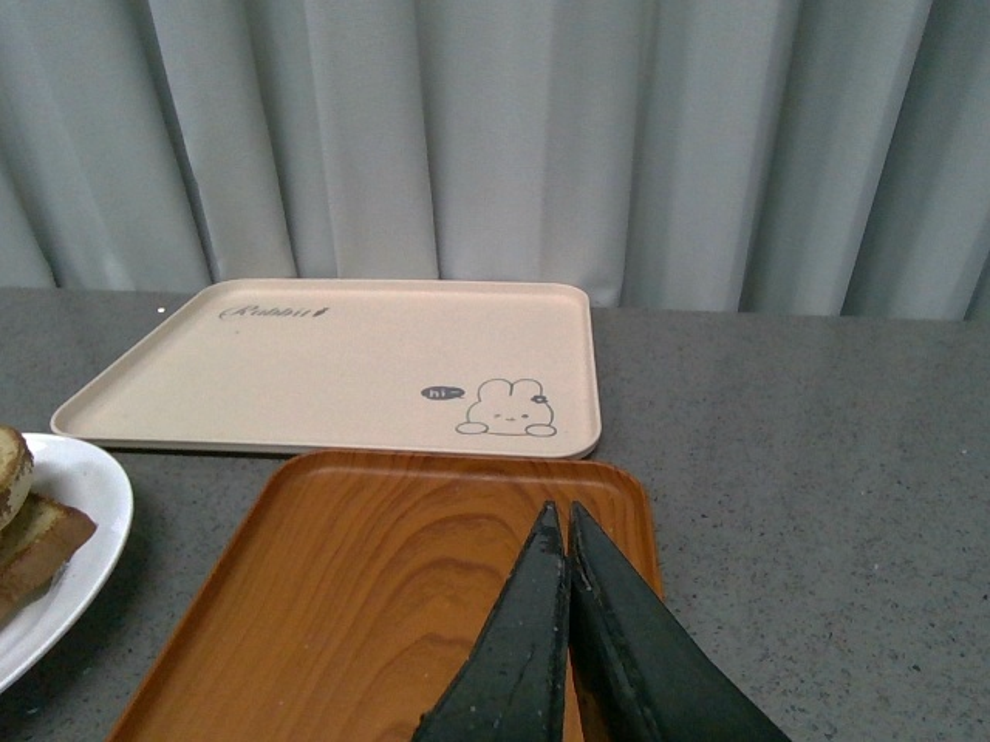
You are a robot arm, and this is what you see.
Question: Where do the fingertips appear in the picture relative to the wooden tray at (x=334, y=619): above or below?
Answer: Above.

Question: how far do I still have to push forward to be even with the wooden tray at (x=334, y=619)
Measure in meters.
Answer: Around 0.124 m.

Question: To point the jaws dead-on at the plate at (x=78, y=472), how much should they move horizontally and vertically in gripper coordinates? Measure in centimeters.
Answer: 25.0 cm to the left, 15.4 cm down.

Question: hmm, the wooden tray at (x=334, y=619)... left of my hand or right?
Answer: Left.

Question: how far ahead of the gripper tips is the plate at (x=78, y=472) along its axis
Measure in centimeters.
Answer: Around 20.1 cm.

